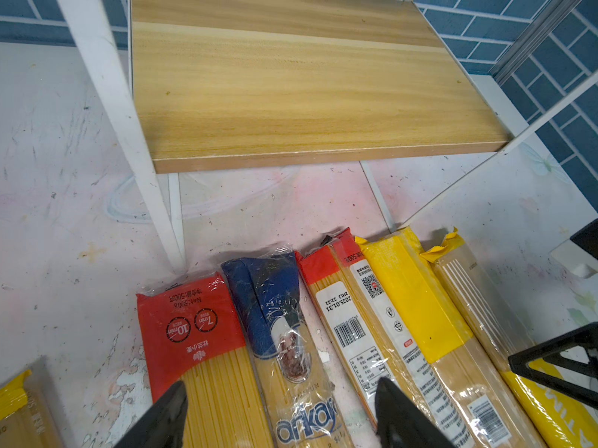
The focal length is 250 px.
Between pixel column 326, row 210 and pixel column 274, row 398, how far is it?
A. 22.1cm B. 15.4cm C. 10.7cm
A.
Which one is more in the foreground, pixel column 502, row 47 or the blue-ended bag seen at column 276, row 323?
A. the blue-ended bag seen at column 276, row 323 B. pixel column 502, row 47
A.
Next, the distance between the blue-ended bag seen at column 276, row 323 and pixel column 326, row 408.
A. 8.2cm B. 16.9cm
A.
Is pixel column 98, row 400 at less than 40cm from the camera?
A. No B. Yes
B.
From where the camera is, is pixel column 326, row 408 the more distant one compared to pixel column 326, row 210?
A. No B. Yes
A.
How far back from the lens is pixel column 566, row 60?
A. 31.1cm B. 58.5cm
B.
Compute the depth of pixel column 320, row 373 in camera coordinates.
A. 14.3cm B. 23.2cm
B.
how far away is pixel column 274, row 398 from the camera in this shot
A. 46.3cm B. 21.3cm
B.
